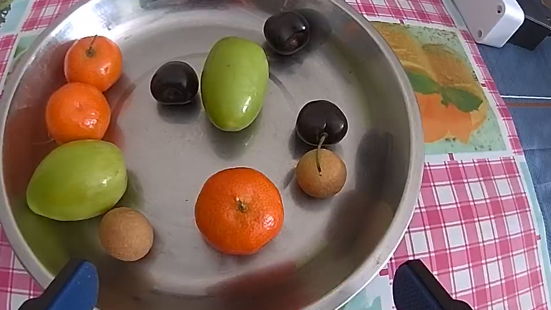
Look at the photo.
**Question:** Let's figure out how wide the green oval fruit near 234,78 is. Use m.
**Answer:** 0.034

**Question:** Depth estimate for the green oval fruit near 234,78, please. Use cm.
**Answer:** 17.9

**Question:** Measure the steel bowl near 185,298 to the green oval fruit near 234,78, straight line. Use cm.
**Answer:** 11.1

